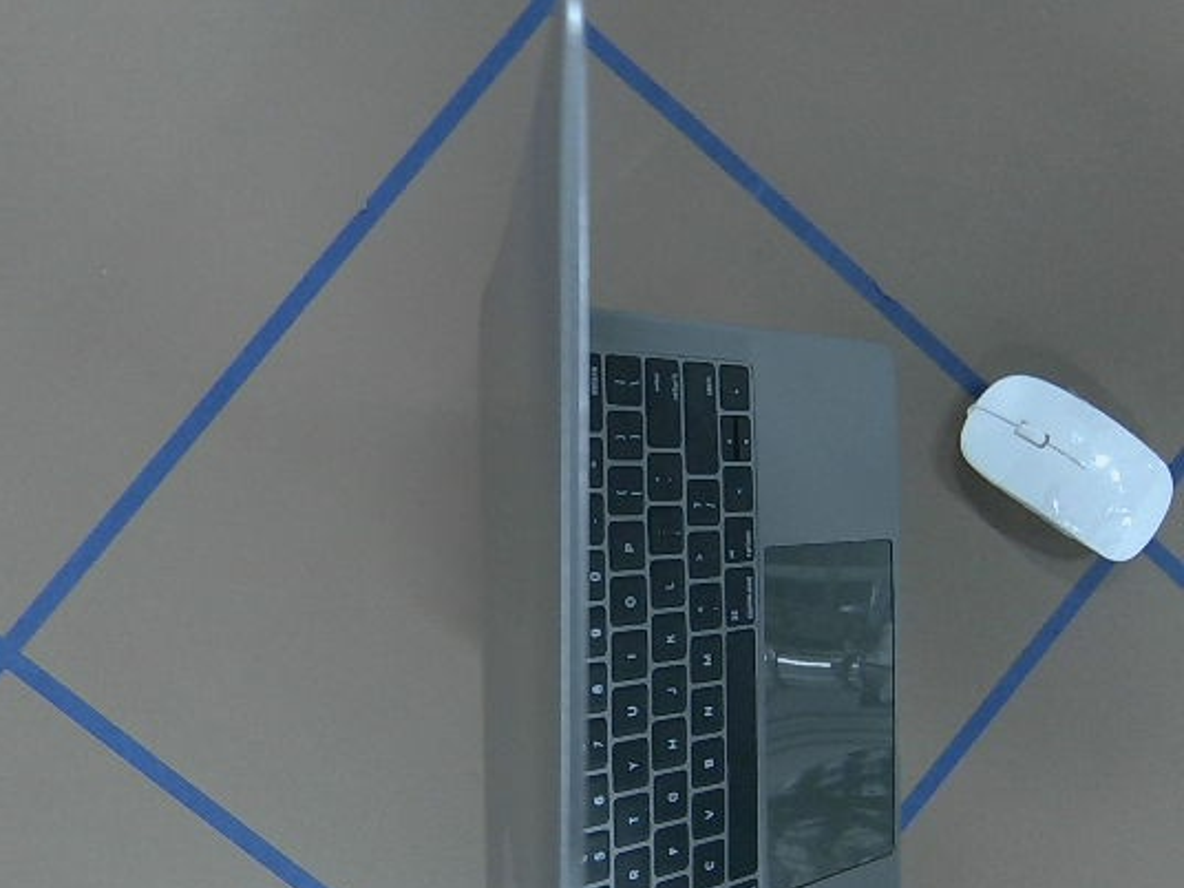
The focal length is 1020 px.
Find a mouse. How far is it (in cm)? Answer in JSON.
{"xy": [1034, 440], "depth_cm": 50.4}
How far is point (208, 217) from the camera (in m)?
0.479
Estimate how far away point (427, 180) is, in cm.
48.8
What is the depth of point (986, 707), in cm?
52.8
